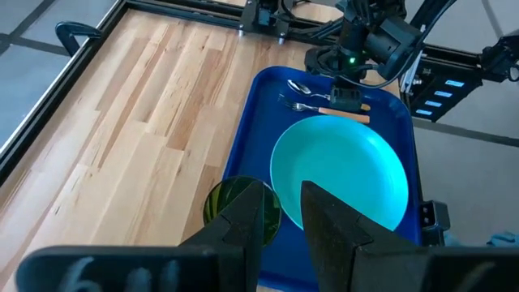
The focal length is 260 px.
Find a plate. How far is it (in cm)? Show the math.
Location: (330, 152)
Edges: (270, 171), (404, 173)
Size in pixels = sqrt((404 - 270)^2 + (173 - 171)^2) = 134 px
Real size ≈ 25.1 cm
Distance from the camera = focal length * real size / size in pixels = 260 * 25.1 / 134 = 48.7 cm
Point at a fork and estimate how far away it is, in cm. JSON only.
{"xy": [298, 106], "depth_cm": 58.4}
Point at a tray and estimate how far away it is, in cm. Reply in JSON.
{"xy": [287, 275], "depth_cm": 42.1}
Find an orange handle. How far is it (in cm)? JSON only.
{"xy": [361, 118], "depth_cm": 58.1}
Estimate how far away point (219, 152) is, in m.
0.52
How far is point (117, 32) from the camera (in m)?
0.65
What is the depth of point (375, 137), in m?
0.52
